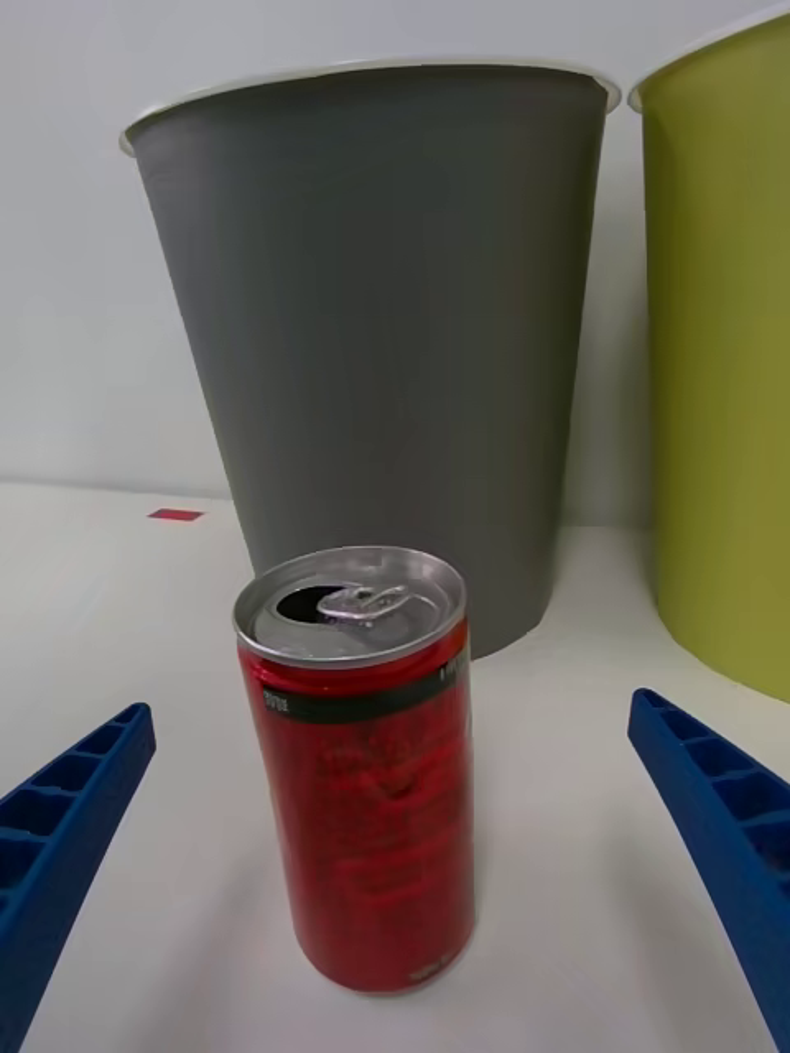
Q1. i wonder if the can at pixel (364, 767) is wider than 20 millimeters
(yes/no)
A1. yes

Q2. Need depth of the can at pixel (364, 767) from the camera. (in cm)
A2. About 13.3 centimeters from the camera.

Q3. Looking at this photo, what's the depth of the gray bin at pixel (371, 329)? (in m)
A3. Roughly 0.225 meters.

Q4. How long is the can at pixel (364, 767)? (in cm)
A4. Best guess, 11.2 centimeters.

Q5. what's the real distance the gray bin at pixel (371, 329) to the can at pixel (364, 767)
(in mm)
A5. Close to 150 millimeters.

